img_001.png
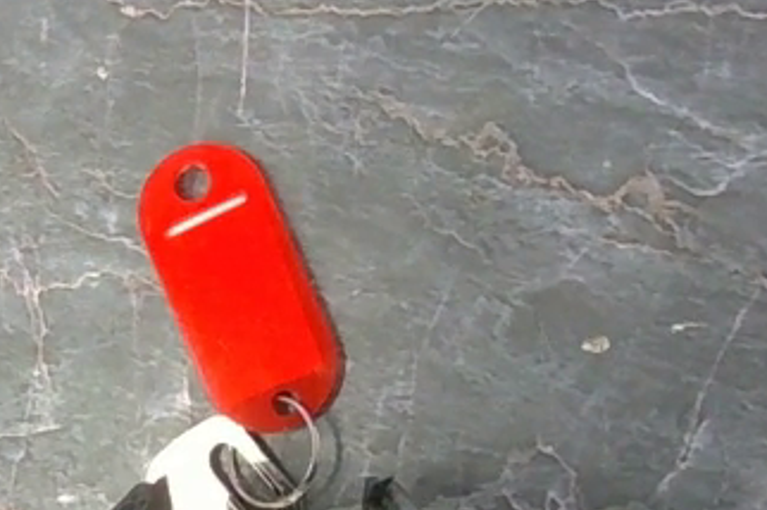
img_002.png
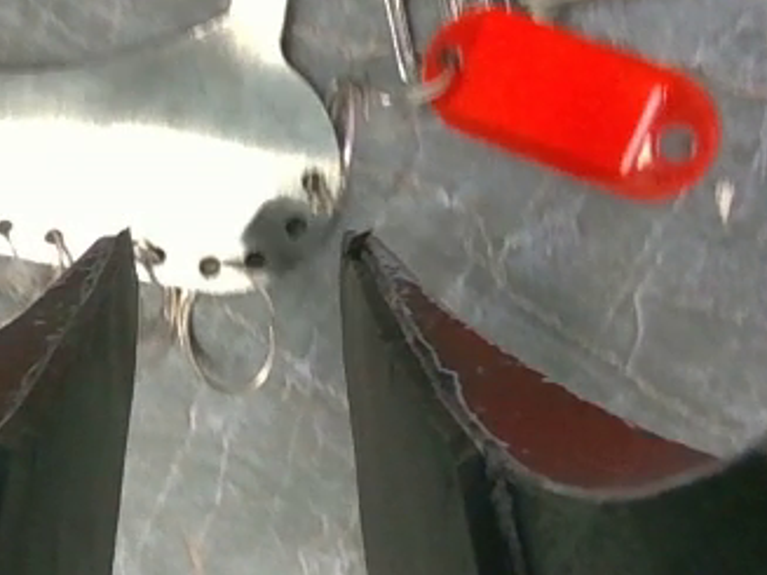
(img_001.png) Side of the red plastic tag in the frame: left.
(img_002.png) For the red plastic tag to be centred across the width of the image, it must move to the left.
